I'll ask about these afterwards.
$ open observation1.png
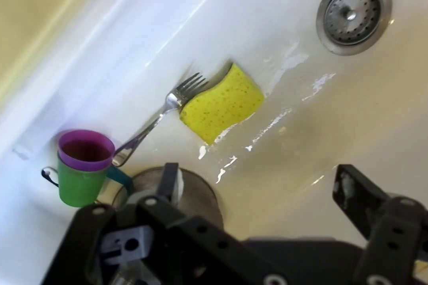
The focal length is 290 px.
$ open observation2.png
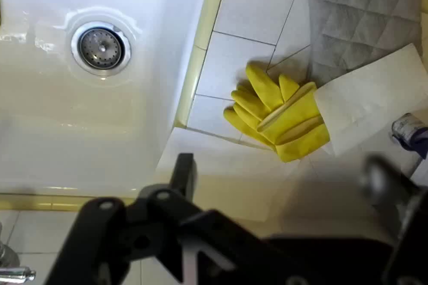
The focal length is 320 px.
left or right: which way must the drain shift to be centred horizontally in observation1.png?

left

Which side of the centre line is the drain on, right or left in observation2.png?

left

